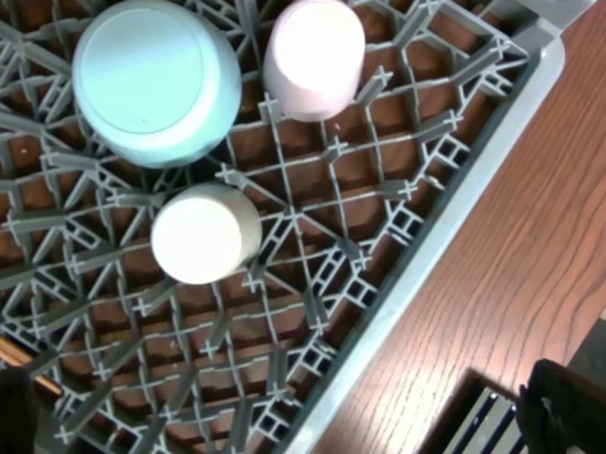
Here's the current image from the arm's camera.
Q1. How far ahead along the tool axis is the light-blue bowl at pixel (155, 61) from the TCP?
A1. 26.1 centimeters.

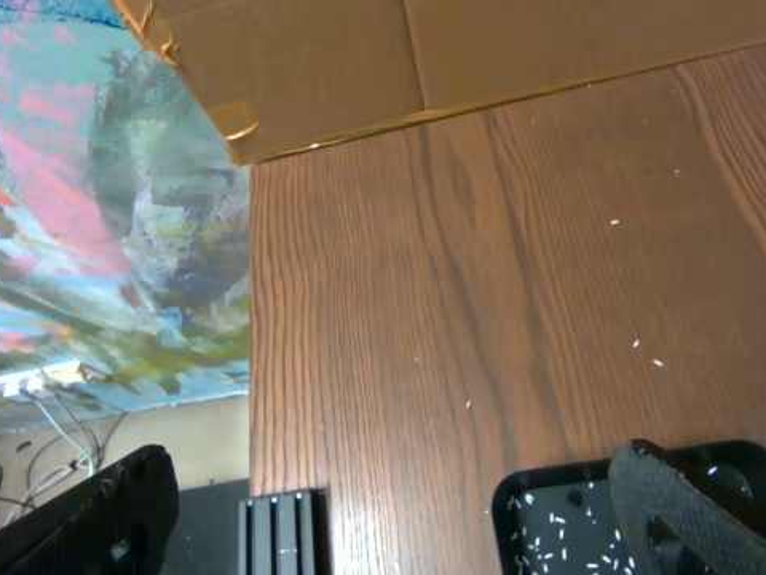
Q2. How far ahead along the tool axis is the black tray at pixel (580, 545) from the TCP?
A2. 17.4 centimeters.

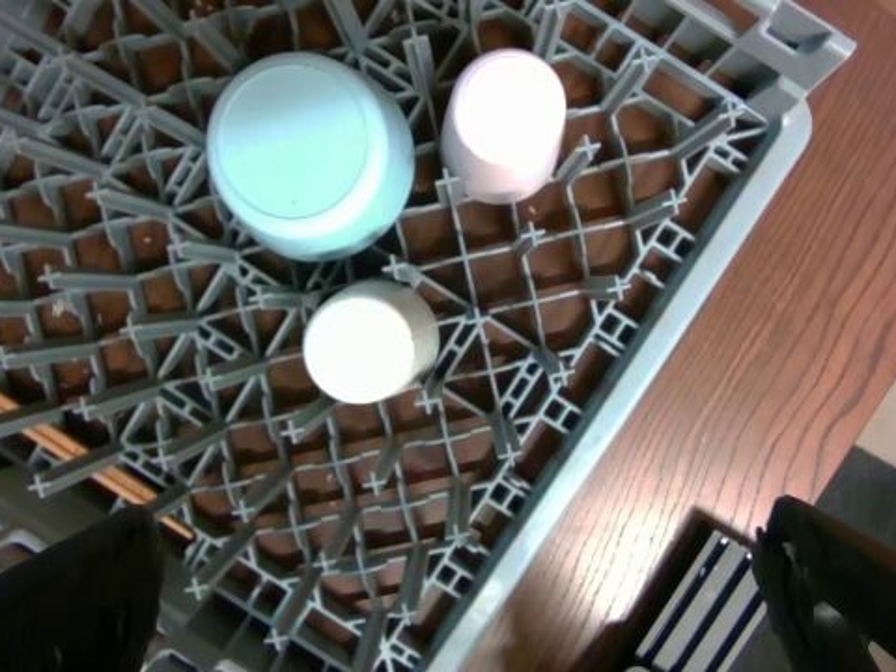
Q3. How far ahead along the tool axis is the light-blue bowl at pixel (308, 131) from the TCP?
A3. 26.1 centimeters.

